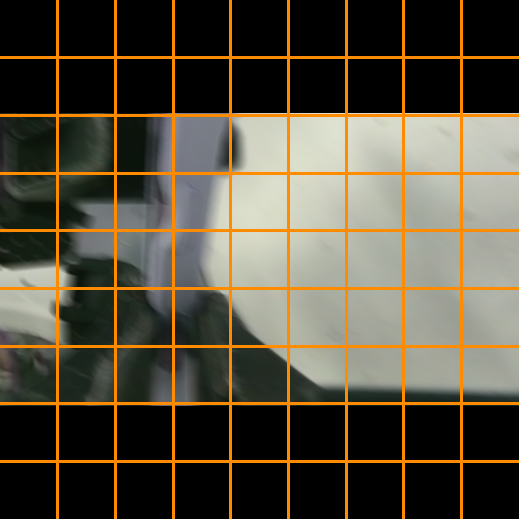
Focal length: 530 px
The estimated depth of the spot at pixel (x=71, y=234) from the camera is 0.338 metres.
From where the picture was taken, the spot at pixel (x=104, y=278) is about 0.471 metres away.
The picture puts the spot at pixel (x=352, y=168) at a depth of 0.477 metres.
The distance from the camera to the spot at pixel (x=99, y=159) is 0.162 metres.
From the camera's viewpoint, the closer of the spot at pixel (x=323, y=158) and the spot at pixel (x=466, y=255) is the spot at pixel (x=466, y=255).
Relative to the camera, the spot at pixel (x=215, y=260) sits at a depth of 0.591 metres.
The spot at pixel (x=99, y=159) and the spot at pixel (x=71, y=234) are 0.191 metres apart.
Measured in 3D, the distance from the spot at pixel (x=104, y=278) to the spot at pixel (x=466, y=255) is 0.296 metres.
